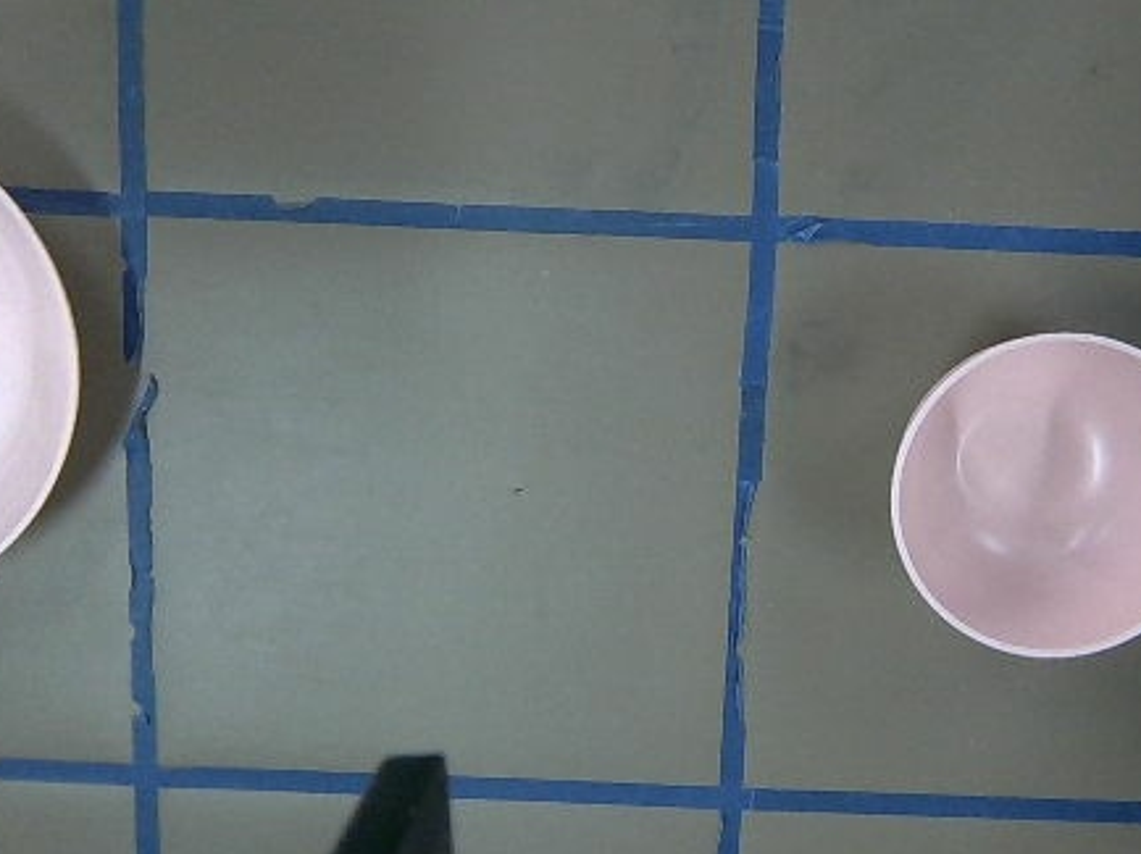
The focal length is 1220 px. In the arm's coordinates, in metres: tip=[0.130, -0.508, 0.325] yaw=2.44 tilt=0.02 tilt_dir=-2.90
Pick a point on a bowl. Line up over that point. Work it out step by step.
Bowl: pixel (1060, 471)
Going straight down, the gripper lands at: (748, 413)
Gap right in the picture ≈ 0.127 m
Gap up in the picture ≈ -0.028 m
Picture right, in the arm's axes = (cos(yaw), sin(yaw)) = (cos(2.44), sin(2.44)) = (-0.764, 0.645)
Picture up, in the arm's axes = (-sin(yaw), cos(yaw)) = (-0.645, -0.764)
Move = gap right × picture right + gap up × picture up = 0.127 × (-0.764, 0.645) + (-0.028) × (-0.645, -0.764) = (-0.079, 0.103) m
Target = tip + move = (0.130, -0.508) + (-0.079, 0.103) = (0.051, -0.405) m
Distance to move = √((-0.079)² + 0.103²) = 0.130 m
Lined up before moving (within 0.02 m)? 0.130 ≥ 0.02, so no
